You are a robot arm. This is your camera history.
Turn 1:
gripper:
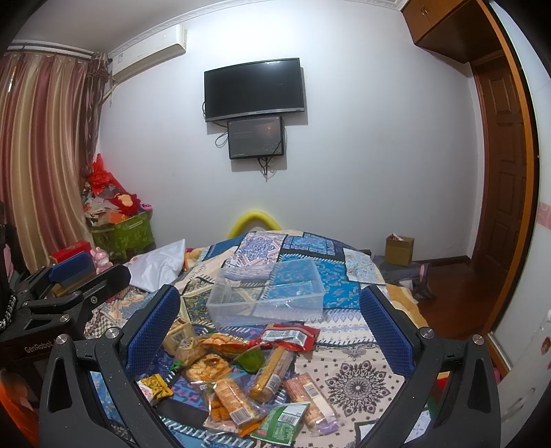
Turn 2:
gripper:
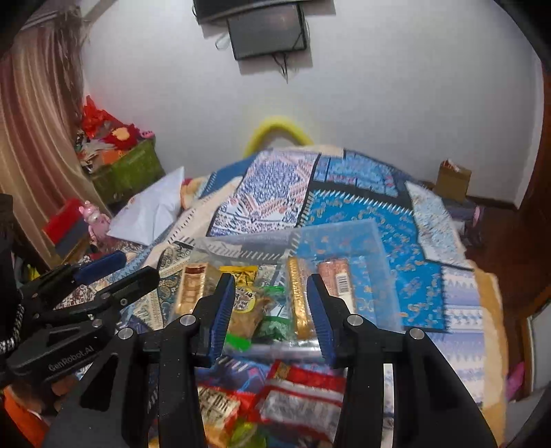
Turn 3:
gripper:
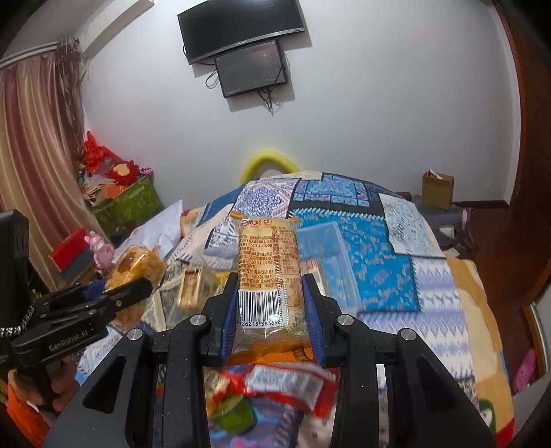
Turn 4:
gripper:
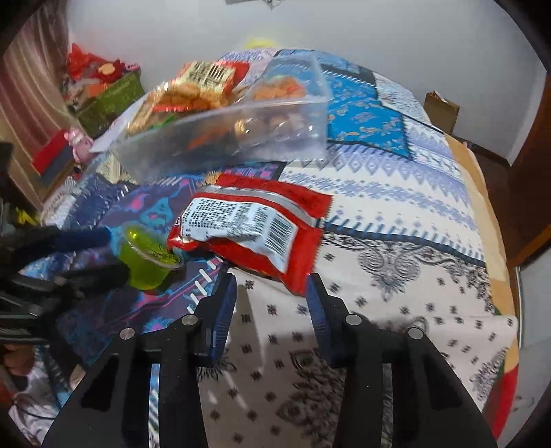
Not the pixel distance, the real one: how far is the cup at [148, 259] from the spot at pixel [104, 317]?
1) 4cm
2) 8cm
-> 2) 8cm
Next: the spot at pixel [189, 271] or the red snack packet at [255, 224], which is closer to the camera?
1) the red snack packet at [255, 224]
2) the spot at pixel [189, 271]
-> 1) the red snack packet at [255, 224]
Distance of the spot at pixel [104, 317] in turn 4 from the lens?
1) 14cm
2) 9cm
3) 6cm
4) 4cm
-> 1) 14cm
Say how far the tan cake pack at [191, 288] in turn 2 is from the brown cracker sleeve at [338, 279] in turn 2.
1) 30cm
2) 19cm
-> 2) 19cm
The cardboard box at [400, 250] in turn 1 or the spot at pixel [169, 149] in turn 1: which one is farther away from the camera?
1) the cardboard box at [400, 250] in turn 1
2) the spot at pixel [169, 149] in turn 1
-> 2) the spot at pixel [169, 149] in turn 1
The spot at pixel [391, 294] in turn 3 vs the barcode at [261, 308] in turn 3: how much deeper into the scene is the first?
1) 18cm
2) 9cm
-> 1) 18cm
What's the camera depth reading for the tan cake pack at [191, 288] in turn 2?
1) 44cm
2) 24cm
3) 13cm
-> 2) 24cm
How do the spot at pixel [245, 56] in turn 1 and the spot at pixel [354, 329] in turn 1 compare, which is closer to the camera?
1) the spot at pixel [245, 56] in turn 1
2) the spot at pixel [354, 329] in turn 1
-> 2) the spot at pixel [354, 329] in turn 1
